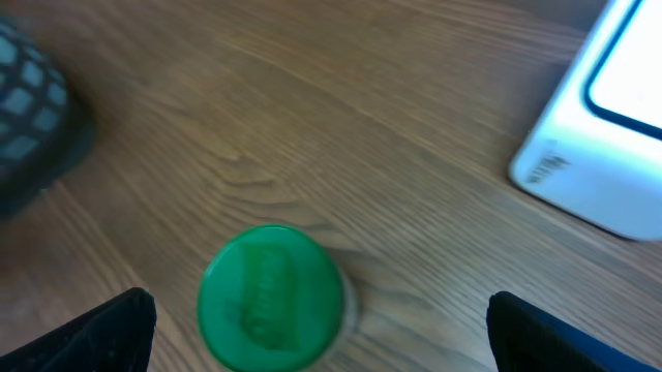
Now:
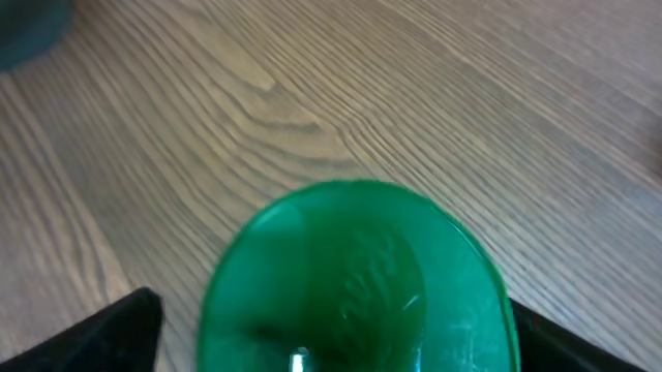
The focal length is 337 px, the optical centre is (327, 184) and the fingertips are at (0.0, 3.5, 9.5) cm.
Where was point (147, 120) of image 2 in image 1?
[158, 196]
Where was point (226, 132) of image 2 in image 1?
[212, 196]
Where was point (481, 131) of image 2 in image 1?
[382, 165]
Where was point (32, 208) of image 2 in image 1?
[92, 270]
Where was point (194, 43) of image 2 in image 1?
[183, 135]
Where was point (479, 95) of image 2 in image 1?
[379, 139]
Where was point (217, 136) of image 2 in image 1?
[206, 199]
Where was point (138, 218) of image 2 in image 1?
[163, 266]
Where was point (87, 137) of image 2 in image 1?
[121, 216]
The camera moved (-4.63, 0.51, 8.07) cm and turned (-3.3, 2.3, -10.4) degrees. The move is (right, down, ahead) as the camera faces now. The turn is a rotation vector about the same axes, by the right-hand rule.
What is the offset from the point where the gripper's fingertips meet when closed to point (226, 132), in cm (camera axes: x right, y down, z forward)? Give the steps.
Same point in image 1: (212, 196)
Lens distortion: small
Without the rotation = (212, 196) rotated by (3.3, -2.3, 10.4) degrees = (198, 154)
Disparity in x = 198 - 226 = -28 px
Pixels from centre = 198 - 327 = -129 px
Depth = (focal length × move right - pixels from centre × move ahead) / disparity = (337 × (-4.63) - (-129) × 8.07) / (-28) = (-1560.31 - (-1041.03)) / (-28) = -519.28 / (-28) = 18.5 cm
Right of the camera = (x - centre x) × depth / focal length = (226 - 327) × 18.5 / 337 = -5.5 cm
Down from the camera = (y - centre y) × depth / focal length = (132 - 184) × 18.5 / 337 = -2.9 cm
From the fingertips = (right, down, depth) - fingertips = (-5.5, -2.9, 18.5) - (0.0, 3.5, 9.5) = (-5.5, -6.4, 9.0) cm
If I closed now, would that point be between the fingertips? no
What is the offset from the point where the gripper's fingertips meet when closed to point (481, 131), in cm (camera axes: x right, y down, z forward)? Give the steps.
Same point in image 1: (382, 165)
Lens distortion: small
Without the rotation = (382, 165) rotated by (3.3, -2.3, 10.4) degrees = (373, 155)
Disparity in x = 373 - 481 = -108 px
Pixels from centre = 373 - 327 = 46 px
Depth = (focal length × move right - pixels from centre × move ahead) / disparity = (337 × (-4.63) - 46 × 8.07) / (-108) = (-1560.31 - 371.22) / (-108) = -1931.53 / (-108) = 17.9 cm
Right of the camera = (x - centre x) × depth / focal length = (481 - 327) × 17.9 / 337 = 8.2 cm
Down from the camera = (y - centre y) × depth / focal length = (131 - 184) × 17.9 / 337 = -2.8 cm
From the fingertips = (right, down, depth) - fingertips = (8.2, -2.8, 17.9) - (0.0, 3.5, 9.5) = (8.2, -6.3, 8.4) cm
If I closed now, would that point be between the fingertips? no
